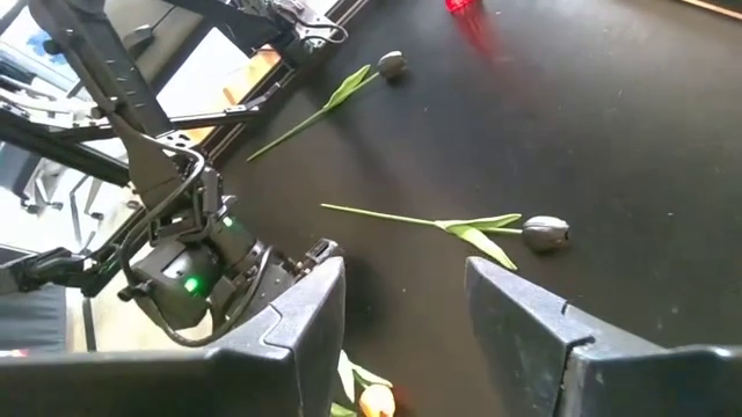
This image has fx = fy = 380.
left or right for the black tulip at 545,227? right
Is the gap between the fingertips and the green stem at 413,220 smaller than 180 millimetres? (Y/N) N
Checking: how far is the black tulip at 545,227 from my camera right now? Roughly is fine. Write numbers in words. three hundred eighty-three millimetres
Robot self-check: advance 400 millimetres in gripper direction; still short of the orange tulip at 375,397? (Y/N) N
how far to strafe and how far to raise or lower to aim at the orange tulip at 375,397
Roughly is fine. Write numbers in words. left fifteen millimetres / down two hundred seventy-seven millimetres
